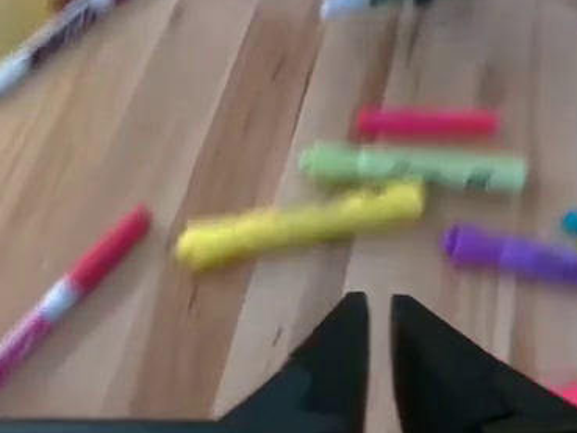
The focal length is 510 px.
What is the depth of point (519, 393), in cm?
6.5
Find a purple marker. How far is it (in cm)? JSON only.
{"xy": [479, 249], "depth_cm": 25.2}
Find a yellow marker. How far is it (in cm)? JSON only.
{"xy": [218, 241], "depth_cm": 22.9}
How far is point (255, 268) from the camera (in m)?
0.24
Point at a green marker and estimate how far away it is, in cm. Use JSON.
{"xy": [335, 163], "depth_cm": 25.6}
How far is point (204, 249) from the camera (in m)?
0.23
